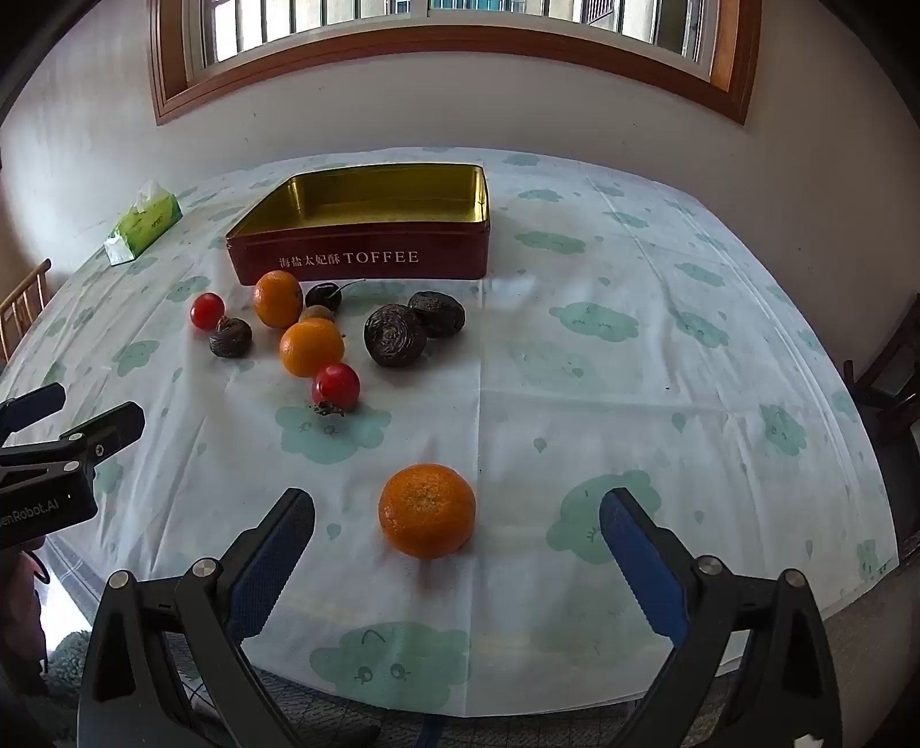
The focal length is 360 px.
Which way would a fan aimed from the orange at 426,510 at the red tomato at 206,312 push the air, left or right as seen by the camera? left
In pixel coordinates with the origin at the top-left and y increasing downward, which has the smaller y value: the orange at 426,510 or the dark wrinkled fruit at 394,334? the dark wrinkled fruit
Compared with the red tomato at 206,312, does the orange at 426,510 need the focus ring turned more toward minimum focus? yes
Should the photographer's focus distance for the dark wrinkled fruit at 394,334 be set nearer or farther compared with that for the orange at 426,510? farther
Passing an item from the spot of the orange at 426,510 to the spot of the red tomato at 206,312, which image direction does it move: right or left? left
